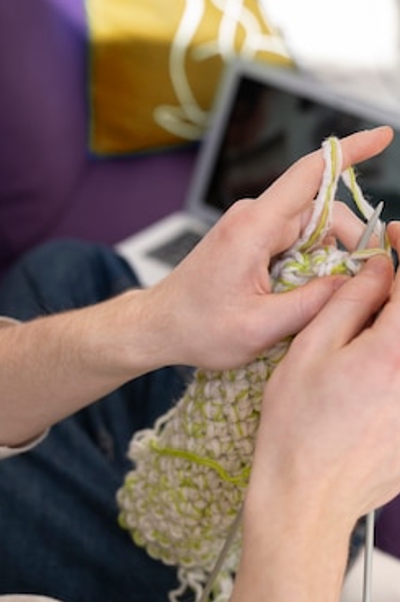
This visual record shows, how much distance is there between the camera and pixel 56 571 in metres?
0.85

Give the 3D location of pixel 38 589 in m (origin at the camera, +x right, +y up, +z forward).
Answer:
(-0.14, -0.26, 0.84)

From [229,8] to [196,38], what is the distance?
0.30ft

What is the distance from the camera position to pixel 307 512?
48 centimetres

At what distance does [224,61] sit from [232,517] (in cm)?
101

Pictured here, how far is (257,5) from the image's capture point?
1581mm

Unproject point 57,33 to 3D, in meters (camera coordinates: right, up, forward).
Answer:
(-0.22, 0.42, 1.44)

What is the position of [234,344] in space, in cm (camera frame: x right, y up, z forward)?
(2, -3, 56)

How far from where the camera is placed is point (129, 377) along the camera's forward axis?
0.62 meters

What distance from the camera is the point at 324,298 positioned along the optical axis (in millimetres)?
533

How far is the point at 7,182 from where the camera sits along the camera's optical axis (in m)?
1.33

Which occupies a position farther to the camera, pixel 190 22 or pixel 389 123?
pixel 190 22

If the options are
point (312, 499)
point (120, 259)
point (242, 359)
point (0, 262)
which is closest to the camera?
point (312, 499)

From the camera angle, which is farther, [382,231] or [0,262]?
[0,262]

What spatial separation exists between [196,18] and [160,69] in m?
0.11

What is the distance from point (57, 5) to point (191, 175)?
1.14 ft

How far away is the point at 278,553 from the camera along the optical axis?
1.55 feet

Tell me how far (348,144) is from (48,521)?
0.50 metres

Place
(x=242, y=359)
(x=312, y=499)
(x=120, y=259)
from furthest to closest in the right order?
(x=120, y=259) > (x=242, y=359) > (x=312, y=499)

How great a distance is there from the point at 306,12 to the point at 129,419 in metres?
0.91

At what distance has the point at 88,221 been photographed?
57.2 inches

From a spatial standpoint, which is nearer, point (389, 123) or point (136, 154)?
point (389, 123)

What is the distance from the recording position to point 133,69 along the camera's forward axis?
1.50m
